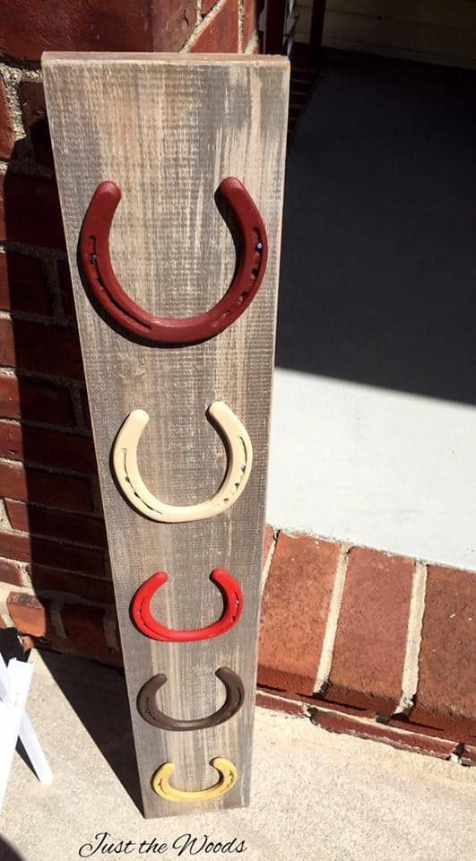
Looking at the red brick at (371, 631), how wide is it? I need it in millimeters. A rough figure will do. Answer: 75
Is the red horseshoe at (173, 326) more than 200 mm in width? True or false? Answer: False.
width check, the cream horseshoe at (200, 508) vs 52 mm: is it wider
True or false? Answer: True.
